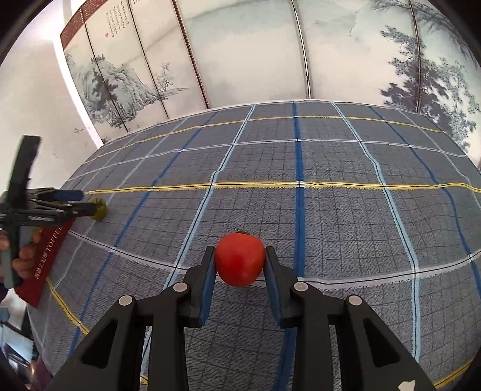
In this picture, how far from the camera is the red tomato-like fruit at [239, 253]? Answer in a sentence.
Relative to the camera, the red tomato-like fruit at [239, 253] sits at a depth of 103 mm.
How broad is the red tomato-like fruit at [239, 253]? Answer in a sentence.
The red tomato-like fruit at [239, 253] is approximately 29 mm in width.
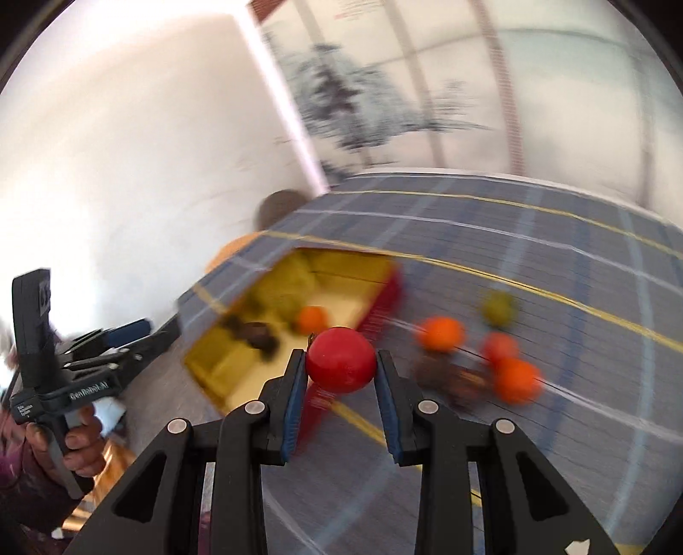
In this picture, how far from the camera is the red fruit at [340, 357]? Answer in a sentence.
Relative to the camera, the red fruit at [340, 357] sits at a depth of 106 mm.
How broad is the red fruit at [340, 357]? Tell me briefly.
The red fruit at [340, 357] is approximately 30 mm in width.
